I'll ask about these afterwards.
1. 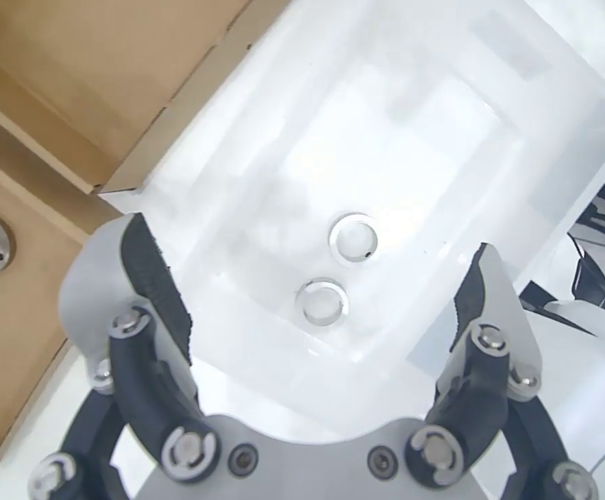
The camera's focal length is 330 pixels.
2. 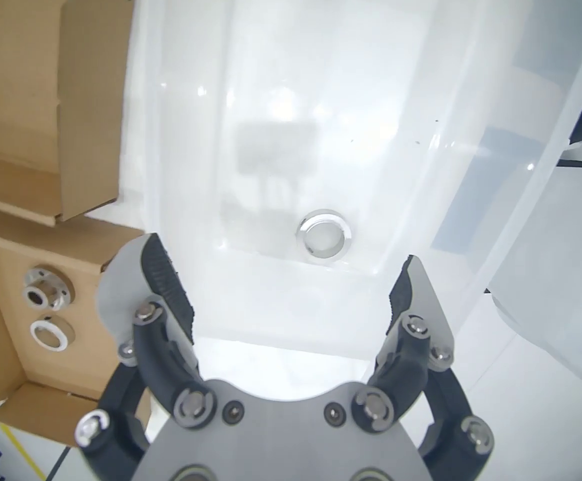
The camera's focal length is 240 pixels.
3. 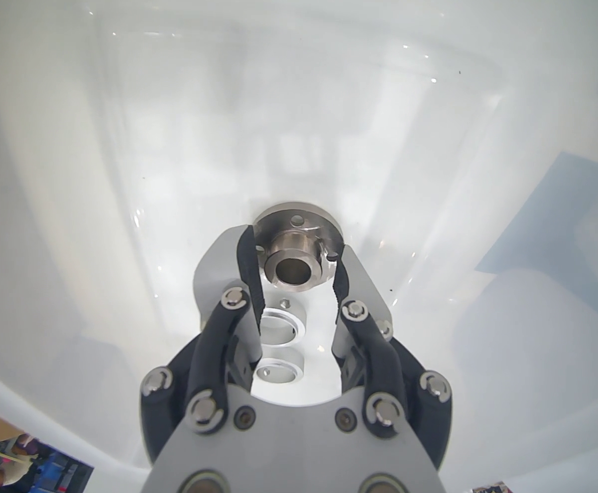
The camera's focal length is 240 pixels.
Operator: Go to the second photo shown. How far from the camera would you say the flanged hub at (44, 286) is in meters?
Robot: 0.230 m
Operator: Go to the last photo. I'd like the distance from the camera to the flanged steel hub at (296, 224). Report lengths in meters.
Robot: 0.125 m
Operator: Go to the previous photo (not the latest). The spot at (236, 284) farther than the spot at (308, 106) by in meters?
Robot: 0.065 m
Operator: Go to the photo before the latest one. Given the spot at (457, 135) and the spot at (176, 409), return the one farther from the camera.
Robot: the spot at (457, 135)
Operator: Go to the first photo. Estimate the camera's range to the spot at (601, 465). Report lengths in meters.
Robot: 0.227 m
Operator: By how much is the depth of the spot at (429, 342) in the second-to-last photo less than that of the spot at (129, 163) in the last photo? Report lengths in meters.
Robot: 0.039 m
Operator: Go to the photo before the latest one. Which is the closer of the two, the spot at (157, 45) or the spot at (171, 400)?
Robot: the spot at (171, 400)
